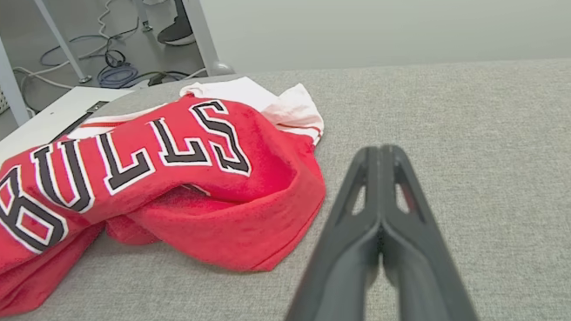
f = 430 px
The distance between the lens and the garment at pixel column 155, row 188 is 26.8 centimeters.
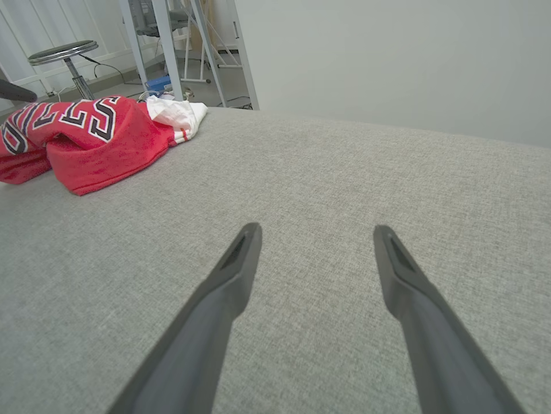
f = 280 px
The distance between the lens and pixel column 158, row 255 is 20.0 centimeters.
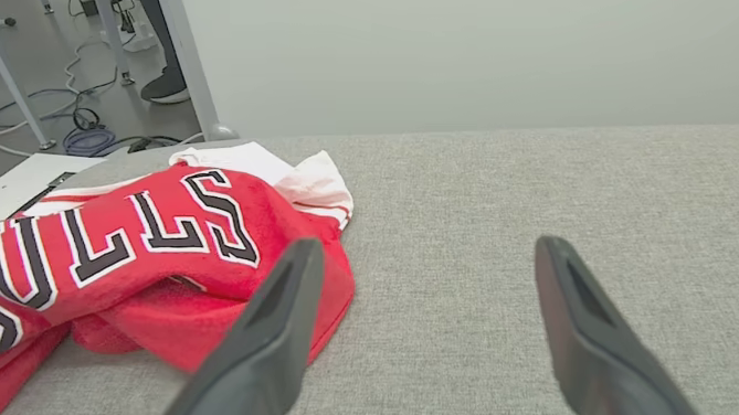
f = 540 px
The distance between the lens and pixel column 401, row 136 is 47.2 centimeters.
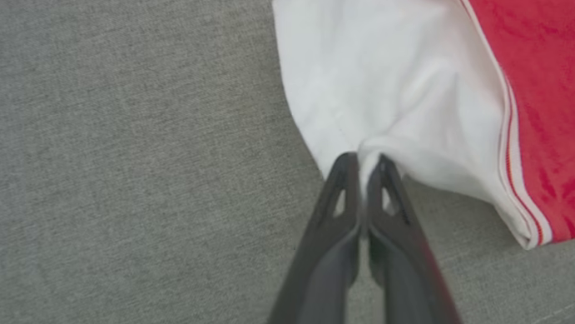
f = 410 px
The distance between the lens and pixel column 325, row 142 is 15.2 centimeters.
